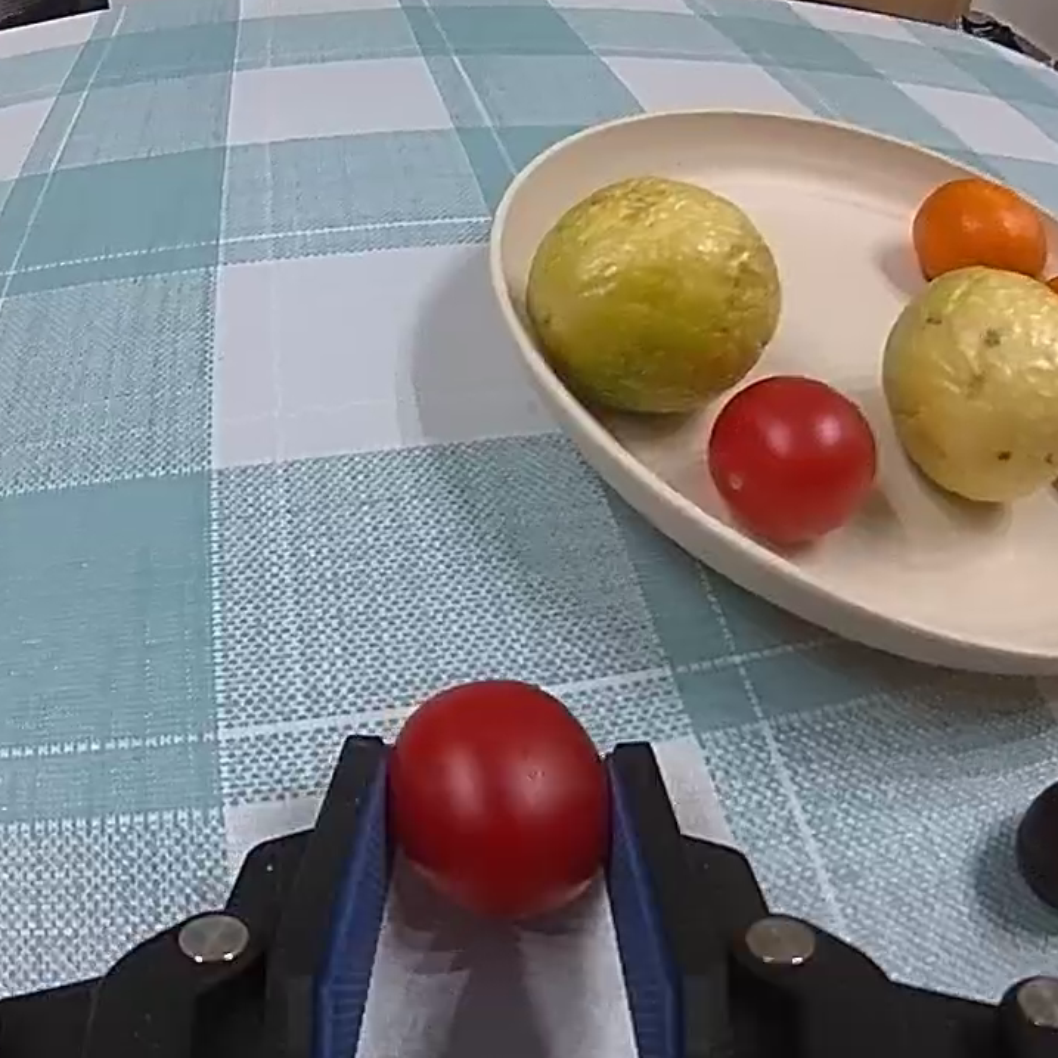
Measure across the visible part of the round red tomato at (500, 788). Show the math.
True size ≈ 3.2 cm
Endpoints: (500, 680), (500, 918)
Size in pixels = 918 - 680 = 238 px
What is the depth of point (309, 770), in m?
0.165
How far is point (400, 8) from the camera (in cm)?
43.0
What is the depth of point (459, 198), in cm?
30.0
